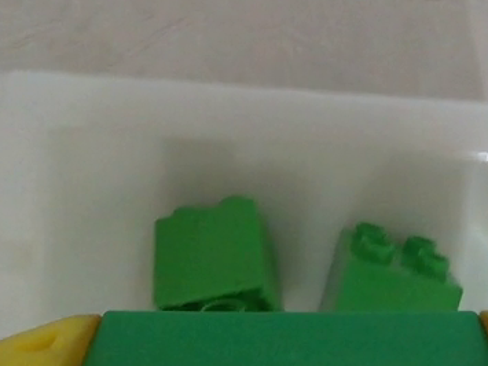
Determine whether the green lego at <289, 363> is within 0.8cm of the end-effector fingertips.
no
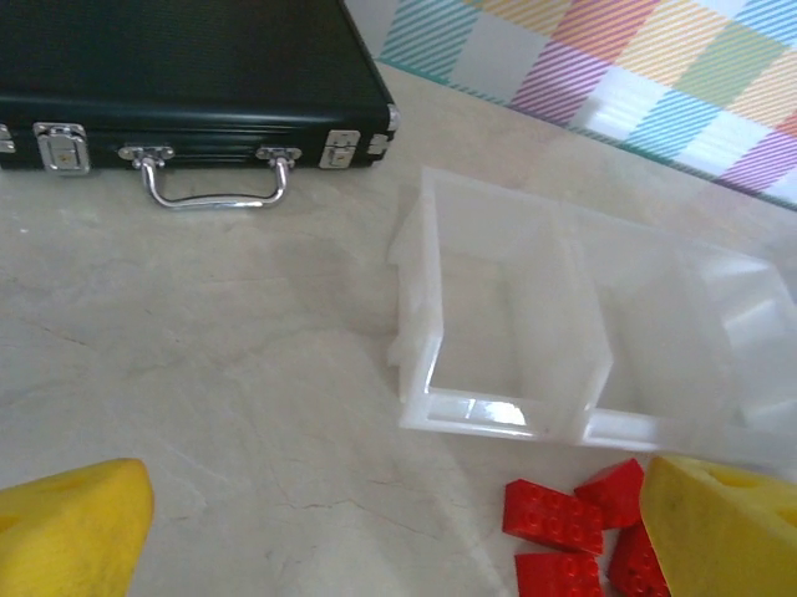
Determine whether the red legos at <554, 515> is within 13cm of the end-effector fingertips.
no
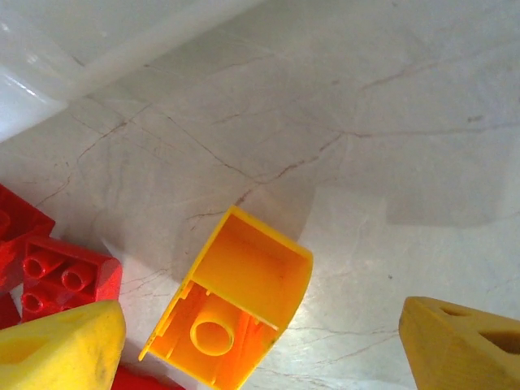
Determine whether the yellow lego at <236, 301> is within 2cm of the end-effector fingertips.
yes
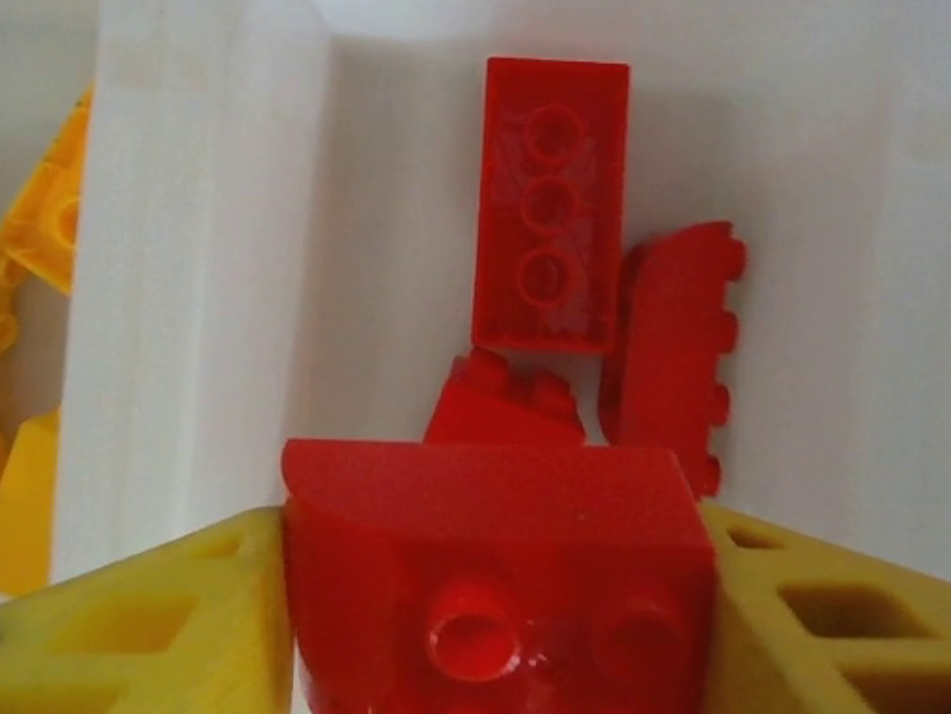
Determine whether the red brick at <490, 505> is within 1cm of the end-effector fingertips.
no
